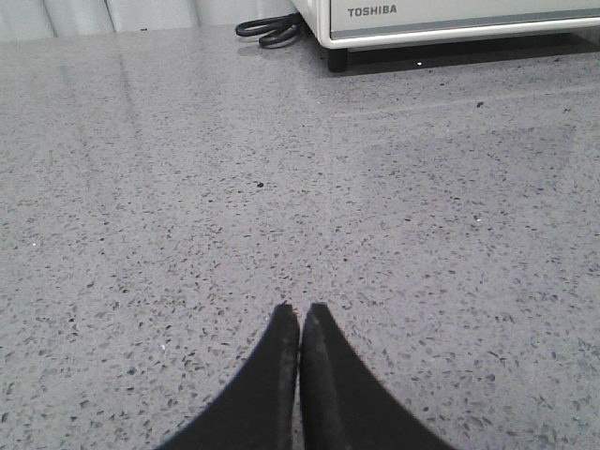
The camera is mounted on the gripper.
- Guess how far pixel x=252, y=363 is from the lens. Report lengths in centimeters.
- 8.4 cm.
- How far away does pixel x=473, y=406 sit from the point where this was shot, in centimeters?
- 14.6 cm.
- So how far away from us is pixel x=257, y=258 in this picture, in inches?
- 8.3 in.
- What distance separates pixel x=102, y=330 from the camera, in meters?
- 0.180 m.
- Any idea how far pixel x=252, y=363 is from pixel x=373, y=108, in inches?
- 11.2 in.
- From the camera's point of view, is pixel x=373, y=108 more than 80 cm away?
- No.
